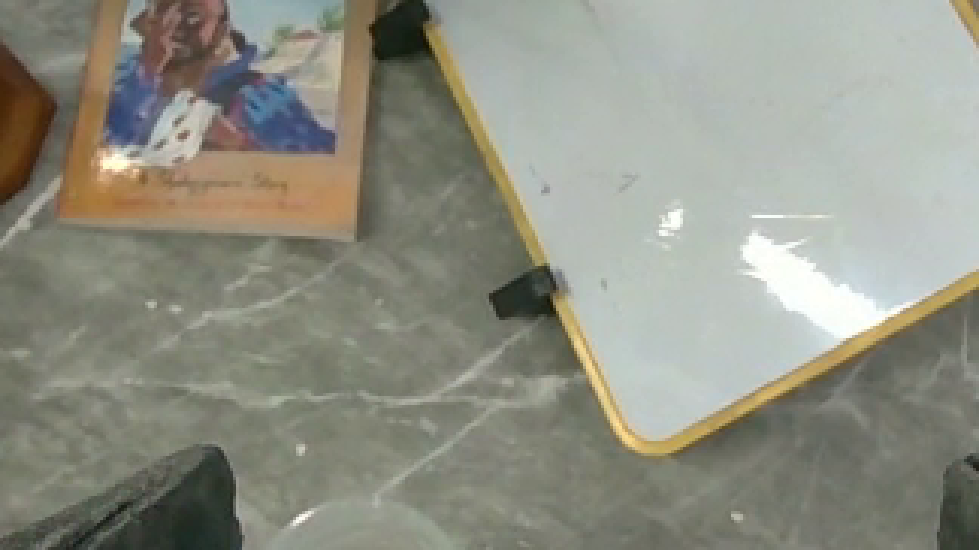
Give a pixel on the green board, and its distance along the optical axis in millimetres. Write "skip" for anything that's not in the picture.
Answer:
skip
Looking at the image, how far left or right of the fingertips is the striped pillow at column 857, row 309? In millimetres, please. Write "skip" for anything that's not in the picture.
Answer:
skip
